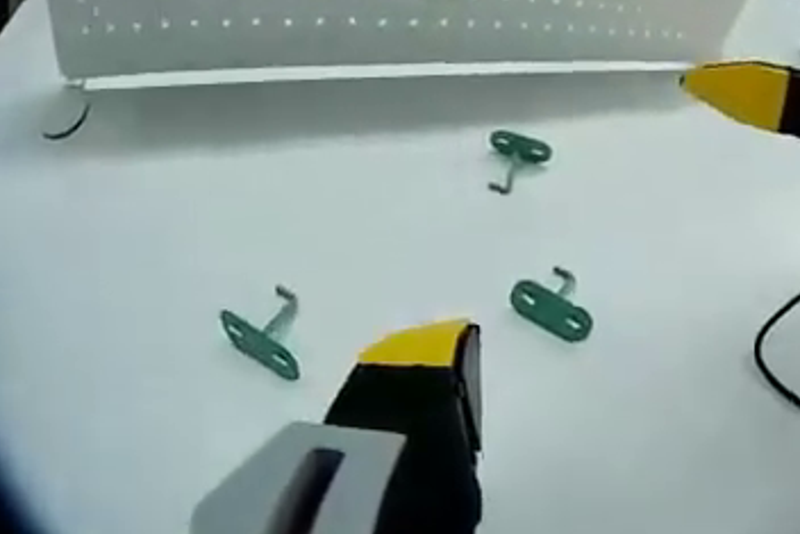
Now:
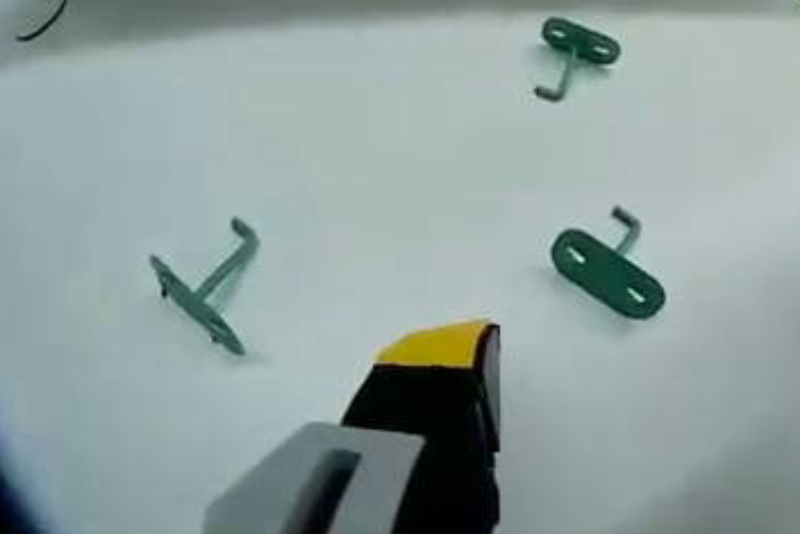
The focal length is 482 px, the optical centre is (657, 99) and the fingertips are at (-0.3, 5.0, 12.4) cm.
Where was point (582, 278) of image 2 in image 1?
[534, 314]
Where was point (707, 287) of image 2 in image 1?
[630, 318]
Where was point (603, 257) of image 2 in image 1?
[548, 299]
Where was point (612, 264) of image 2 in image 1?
[554, 303]
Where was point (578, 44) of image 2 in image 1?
[518, 148]
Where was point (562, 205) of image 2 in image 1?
[515, 265]
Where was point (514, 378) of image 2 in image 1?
[490, 386]
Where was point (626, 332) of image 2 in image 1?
[568, 353]
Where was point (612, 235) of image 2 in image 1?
[553, 284]
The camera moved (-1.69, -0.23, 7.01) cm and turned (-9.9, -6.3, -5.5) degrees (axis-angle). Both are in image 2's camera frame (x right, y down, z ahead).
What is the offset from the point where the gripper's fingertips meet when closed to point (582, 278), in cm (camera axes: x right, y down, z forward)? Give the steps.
In image 1: (534, 314)
Lens distortion: too large to triangulate
Estimated depth: about 16.5 cm
Right of the camera: about -2.7 cm
Down from the camera: about 6.5 cm
From the fingertips = (right, down, depth) - fingertips = (-2.7, 6.5, 16.5) - (-0.3, 5.0, 12.4) = (-2.4, 1.5, 4.1) cm
Between the fingers? no
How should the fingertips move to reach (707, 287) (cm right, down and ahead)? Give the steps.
In image 1: (630, 318)
Lens distortion: too large to triangulate
Estimated depth: about 19.0 cm
Right of the camera: about 2.1 cm
Down from the camera: about 7.9 cm
From the fingertips = (right, down, depth) - fingertips = (2.1, 7.9, 19.0) - (-0.3, 5.0, 12.4) = (2.4, 2.9, 6.6) cm
Between the fingers? no
